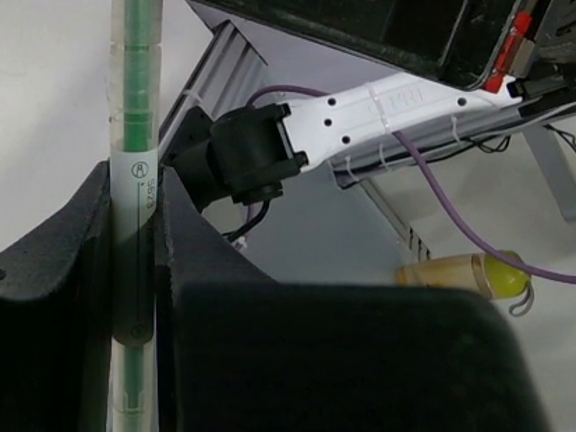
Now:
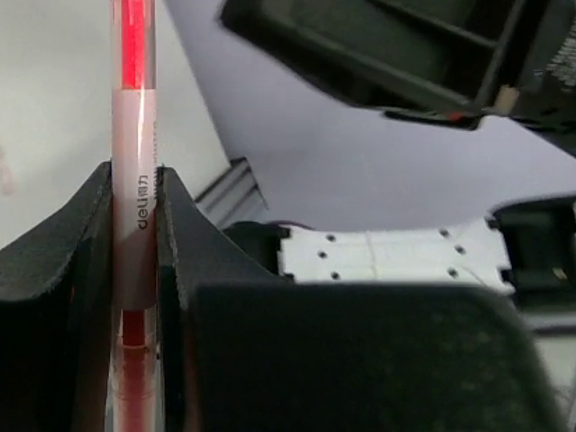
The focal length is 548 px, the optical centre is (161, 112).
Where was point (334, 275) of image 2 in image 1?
[344, 139]
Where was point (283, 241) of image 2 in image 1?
[284, 119]
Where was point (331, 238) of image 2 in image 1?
[333, 102]
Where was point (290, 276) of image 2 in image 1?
[300, 153]
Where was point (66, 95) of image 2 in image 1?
[4, 36]
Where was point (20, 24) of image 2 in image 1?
out of view
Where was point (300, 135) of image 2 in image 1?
out of view
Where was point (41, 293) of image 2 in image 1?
on the gripper
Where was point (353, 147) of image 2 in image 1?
out of view
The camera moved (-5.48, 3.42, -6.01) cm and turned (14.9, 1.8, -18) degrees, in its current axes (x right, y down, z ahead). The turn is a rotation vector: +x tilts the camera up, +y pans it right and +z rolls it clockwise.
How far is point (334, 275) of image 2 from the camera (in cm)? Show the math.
Same point in image 1: (344, 139)
Lens distortion: small
Corrected for the turn = (344, 139) rotated by (-14.9, -1.8, 18) degrees = (295, 341)
Shift in y = 341 − 275 = 66 px
Pixels from centre = 341 − 112 = 229 px
Depth = (focal length × move down − pixels from centre × move ahead) / shift = (548 × 3.42 − 229 × (-6.01)) / 66 = (1874.16 − (-1376.29)) / 66 = 3250.45 / 66 = 49.2 cm
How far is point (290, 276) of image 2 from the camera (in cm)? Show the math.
Same point in image 1: (300, 153)
Lens distortion: small
Corrected for the turn = (300, 153) rotated by (-14.9, -1.8, 18) degrees = (247, 341)
Shift in y = 341 − 276 = 65 px
Pixels from centre = 341 − 112 = 229 px
Depth = (focal length × move down − pixels from centre × move ahead) / shift = (548 × 3.42 − 229 × (-6.01)) / 65 = (1874.16 − (-1376.29)) / 65 = 3250.45 / 65 = 50.0 cm
